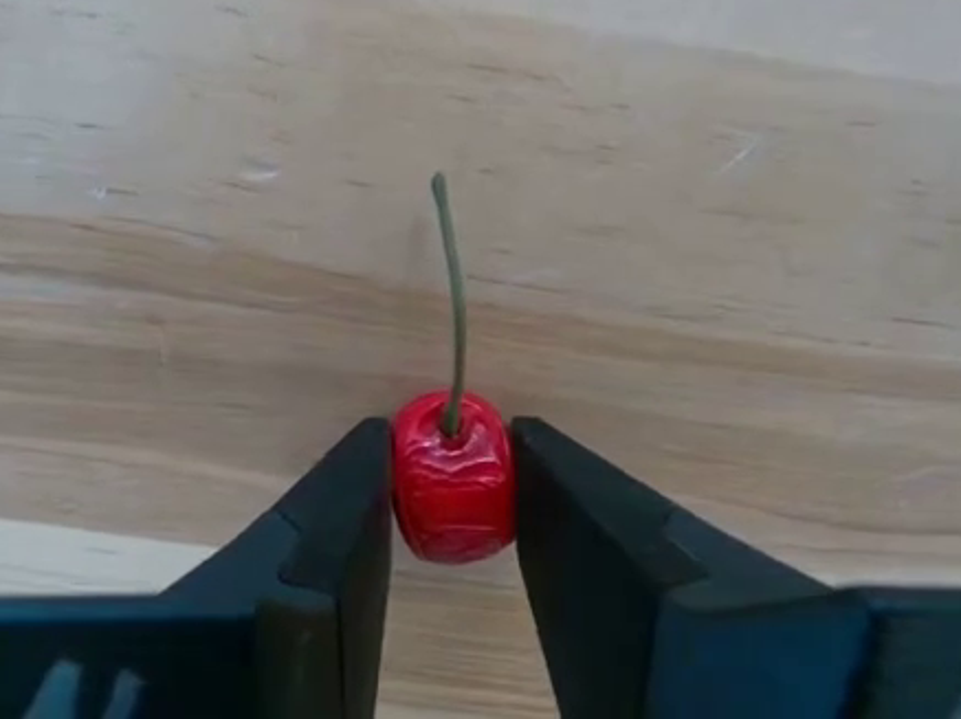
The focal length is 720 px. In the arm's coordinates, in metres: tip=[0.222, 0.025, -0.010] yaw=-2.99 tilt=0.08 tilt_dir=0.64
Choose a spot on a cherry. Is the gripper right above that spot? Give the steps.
Cherry: pixel (449, 480)
Going straight down, the gripper lands at: (455, 448)
Error right in the image ≈ -0.002 m
Error up in the image ≈ 0.002 m
Image right, in the arm's axes = (cos(yaw), sin(yaw)) = (cos(-2.99), sin(-2.99)) = (-0.989, -0.151)
Image up, in the arm's axes = (-sin(yaw), cos(yaw)) = (0.151, -0.989)
Move = error right · image right + error up · image up = -0.002 · (-0.989, -0.151) + 0.002 · (0.151, -0.989) = (0.002, -0.002) m
Target = tip + move = (0.222, 0.025) + (0.002, -0.002) = (0.224, 0.023) m
Distance to move = √(0.002² + (-0.002)²) = 0.003 m
Lined up (within 0.02 m)? 0.003 < 0.02, so yes
